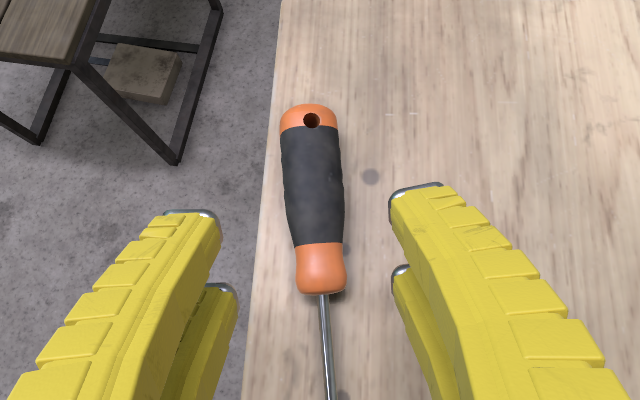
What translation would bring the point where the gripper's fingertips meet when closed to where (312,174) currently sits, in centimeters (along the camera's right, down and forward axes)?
(0.0, -3.4, 7.0)

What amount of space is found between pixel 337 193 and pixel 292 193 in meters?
0.02

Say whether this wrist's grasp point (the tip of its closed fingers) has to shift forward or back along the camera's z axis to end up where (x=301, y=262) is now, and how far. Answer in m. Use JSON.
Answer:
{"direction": "forward", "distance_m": 0.065}

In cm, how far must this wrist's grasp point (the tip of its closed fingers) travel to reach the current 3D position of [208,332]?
3.9

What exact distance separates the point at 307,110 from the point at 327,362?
127mm

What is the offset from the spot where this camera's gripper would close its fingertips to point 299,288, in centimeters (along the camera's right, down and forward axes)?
(-0.7, 2.3, 6.5)

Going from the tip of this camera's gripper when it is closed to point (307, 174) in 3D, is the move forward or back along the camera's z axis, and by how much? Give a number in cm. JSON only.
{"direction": "forward", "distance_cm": 7.0}

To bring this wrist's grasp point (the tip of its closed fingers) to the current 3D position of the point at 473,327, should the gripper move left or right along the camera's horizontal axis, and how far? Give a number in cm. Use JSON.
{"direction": "right", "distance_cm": 3.3}

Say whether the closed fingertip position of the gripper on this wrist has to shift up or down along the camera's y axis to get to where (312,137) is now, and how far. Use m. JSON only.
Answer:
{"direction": "up", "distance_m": 0.053}

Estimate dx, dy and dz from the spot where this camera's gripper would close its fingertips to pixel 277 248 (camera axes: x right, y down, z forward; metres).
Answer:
(-0.020, 0.006, 0.090)

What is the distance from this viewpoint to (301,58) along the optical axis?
271 millimetres

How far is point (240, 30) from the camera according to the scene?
1375 mm

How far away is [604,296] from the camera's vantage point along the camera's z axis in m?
0.22

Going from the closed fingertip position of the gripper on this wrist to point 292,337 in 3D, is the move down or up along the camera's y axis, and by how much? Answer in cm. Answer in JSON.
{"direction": "down", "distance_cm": 5.0}

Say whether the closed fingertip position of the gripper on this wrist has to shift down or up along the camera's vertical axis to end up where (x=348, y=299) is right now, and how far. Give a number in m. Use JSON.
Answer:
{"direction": "down", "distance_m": 0.032}

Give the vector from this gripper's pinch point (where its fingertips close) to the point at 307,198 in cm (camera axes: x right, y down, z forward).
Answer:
(-0.3, -2.2, 6.7)

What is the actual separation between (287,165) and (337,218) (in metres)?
0.04

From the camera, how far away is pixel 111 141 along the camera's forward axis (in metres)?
1.28

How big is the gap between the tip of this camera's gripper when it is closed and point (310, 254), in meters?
0.06

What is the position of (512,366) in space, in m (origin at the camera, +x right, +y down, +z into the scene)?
(0.032, 0.028, 0.072)
